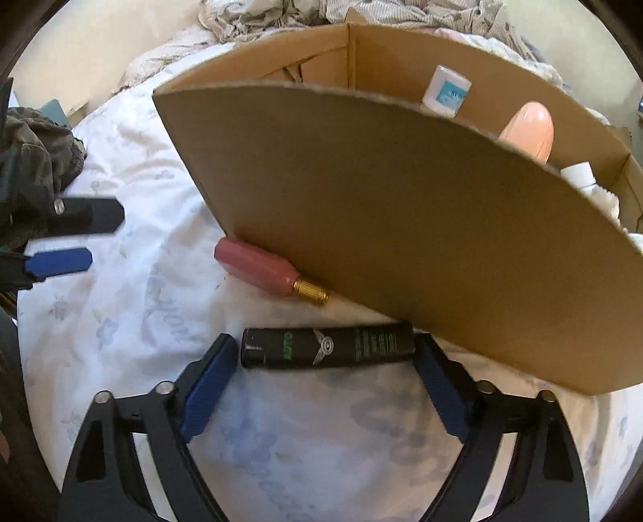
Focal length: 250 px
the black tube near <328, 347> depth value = 11.0 centimetres
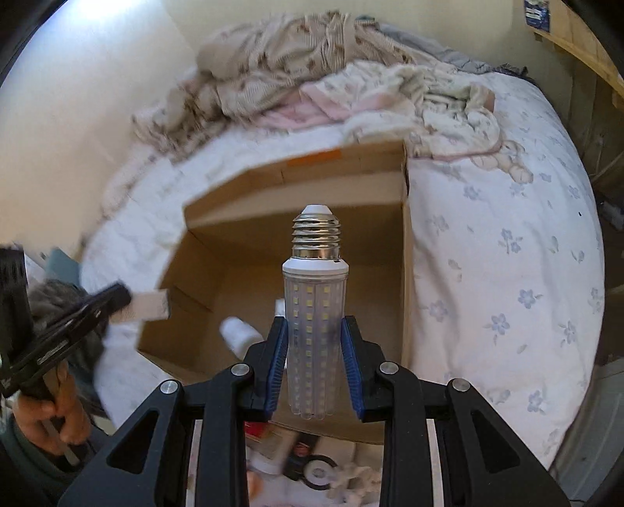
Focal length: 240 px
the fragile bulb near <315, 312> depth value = 11.5 centimetres
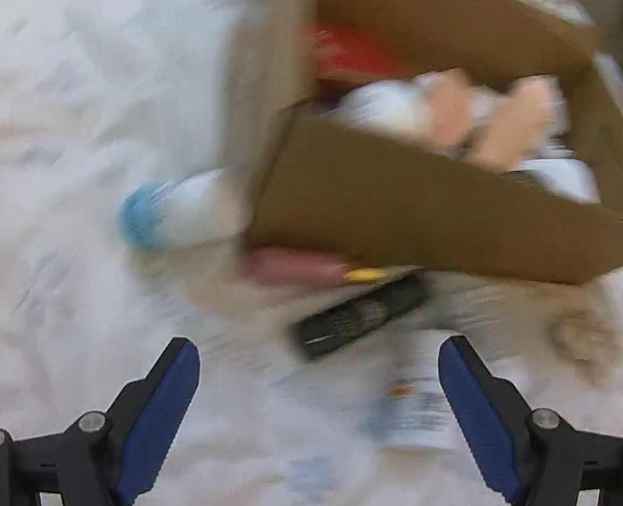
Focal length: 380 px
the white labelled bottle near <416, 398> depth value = 16.2 centimetres
